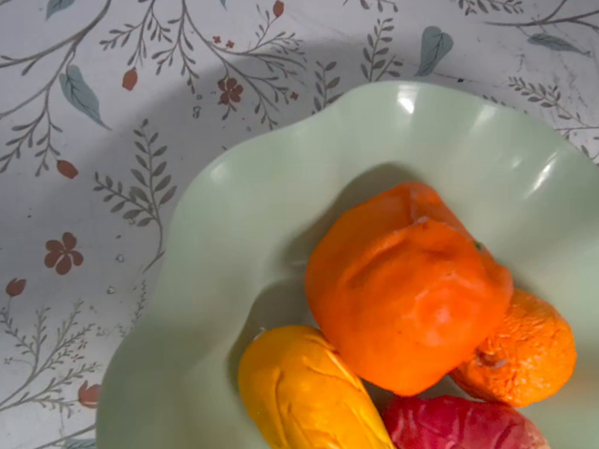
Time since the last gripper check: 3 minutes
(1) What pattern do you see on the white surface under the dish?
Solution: Leaves, sprigs and small flowers
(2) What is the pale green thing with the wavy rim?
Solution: A dish or shallow bowl
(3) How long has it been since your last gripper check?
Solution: It has been 3 minutes since my last gripper check.
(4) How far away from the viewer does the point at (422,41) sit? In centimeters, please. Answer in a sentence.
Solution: The point at (422,41) sits about 23.5 cm away.
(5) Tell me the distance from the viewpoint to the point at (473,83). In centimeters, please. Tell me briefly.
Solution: Approximately 23.7 cm.
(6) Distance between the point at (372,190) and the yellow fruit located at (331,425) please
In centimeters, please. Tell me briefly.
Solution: Close to 8.6 cm.
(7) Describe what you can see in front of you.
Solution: A pale green dish with a wavy rim sits on a white surface decorated with leaves and flowers. In the dish are several brightly coloured items that look like fruit or clay models of it, in orange, yellow and pinkish red.
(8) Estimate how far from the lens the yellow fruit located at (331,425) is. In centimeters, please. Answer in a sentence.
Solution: The yellow fruit located at (331,425) sits about 14.0 cm away.
